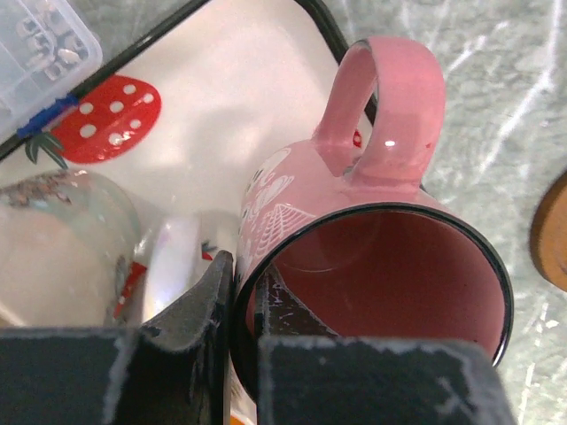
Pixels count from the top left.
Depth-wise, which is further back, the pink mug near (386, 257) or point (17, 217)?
The pink mug near (386, 257)
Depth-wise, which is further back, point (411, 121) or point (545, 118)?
Point (545, 118)
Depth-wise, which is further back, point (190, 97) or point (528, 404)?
Point (528, 404)
